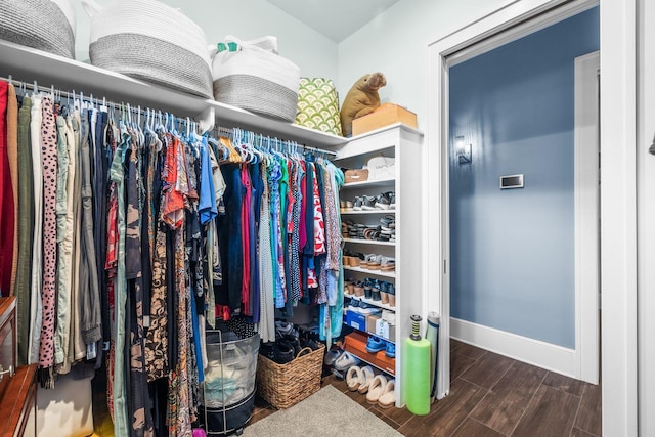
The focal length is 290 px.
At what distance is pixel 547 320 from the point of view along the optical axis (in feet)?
7.25

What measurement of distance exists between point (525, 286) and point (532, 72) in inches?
67.8

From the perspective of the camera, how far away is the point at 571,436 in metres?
1.52

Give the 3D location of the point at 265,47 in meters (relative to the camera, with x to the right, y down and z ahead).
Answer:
(-0.35, -0.97, 1.62)

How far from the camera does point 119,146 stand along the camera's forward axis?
1.12m

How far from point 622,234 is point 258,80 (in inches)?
70.5

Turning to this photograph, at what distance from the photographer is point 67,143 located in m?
1.03

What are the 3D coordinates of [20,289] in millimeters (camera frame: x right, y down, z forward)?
(-993, 229, 928)

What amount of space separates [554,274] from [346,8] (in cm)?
255

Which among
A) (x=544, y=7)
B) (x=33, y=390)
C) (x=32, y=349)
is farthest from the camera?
(x=544, y=7)

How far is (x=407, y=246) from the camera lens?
1.79m

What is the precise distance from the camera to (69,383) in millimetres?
1150

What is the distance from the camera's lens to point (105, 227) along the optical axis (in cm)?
111

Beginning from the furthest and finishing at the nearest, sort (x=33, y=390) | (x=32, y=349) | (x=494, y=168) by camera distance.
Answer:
(x=494, y=168), (x=32, y=349), (x=33, y=390)

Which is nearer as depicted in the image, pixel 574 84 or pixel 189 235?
pixel 189 235

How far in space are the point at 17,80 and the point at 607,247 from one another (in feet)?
8.38

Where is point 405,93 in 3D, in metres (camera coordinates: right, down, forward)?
(0.56, -0.89, 2.04)

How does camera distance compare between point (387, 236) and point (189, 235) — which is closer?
point (189, 235)

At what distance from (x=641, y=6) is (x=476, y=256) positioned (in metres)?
1.92

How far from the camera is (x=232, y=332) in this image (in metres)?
1.72

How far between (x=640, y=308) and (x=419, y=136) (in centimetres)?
133

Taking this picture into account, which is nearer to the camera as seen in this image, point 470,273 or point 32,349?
point 32,349

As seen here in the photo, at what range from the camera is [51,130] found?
3.28ft
